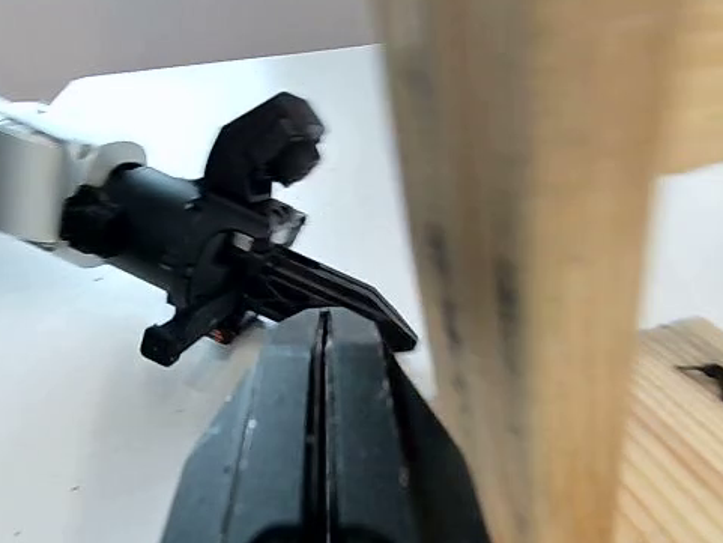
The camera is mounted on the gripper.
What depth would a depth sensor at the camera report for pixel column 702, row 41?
7.4 cm.
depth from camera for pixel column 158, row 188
20.3 cm.
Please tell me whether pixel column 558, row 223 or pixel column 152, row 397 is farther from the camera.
Pixel column 152, row 397.
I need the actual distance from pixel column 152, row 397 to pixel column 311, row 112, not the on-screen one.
14.2 cm.
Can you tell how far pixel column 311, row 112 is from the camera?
20.1 cm.
